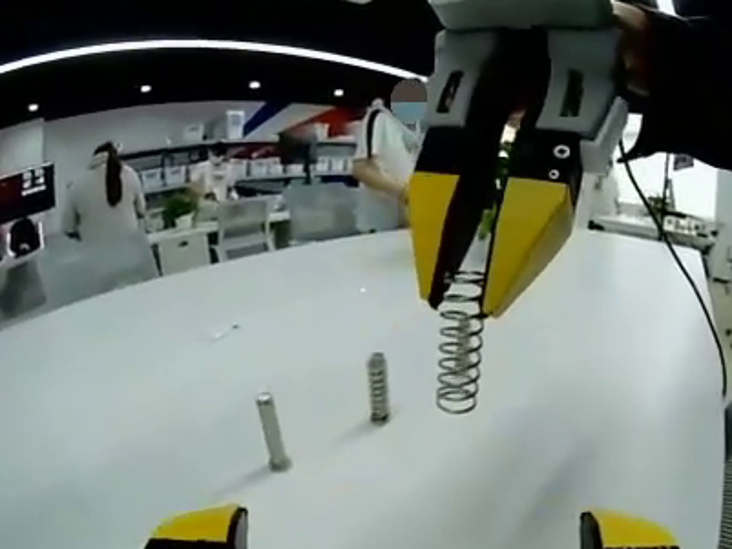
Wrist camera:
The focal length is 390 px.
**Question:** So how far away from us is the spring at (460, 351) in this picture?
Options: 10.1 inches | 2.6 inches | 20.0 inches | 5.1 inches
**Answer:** 5.1 inches

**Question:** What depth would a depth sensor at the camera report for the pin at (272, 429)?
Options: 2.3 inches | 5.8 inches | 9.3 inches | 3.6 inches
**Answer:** 9.3 inches

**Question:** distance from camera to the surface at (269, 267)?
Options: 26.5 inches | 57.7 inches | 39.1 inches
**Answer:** 39.1 inches

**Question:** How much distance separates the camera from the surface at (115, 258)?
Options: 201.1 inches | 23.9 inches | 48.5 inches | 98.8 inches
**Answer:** 48.5 inches

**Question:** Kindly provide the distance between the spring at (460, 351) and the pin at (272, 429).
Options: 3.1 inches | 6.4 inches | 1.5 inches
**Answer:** 6.4 inches

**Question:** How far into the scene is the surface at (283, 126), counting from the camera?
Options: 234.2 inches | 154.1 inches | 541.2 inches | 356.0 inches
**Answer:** 234.2 inches

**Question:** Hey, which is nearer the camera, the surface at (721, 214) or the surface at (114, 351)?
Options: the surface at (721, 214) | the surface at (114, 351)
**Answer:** the surface at (114, 351)

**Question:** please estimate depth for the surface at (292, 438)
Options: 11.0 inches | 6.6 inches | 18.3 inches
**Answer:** 11.0 inches

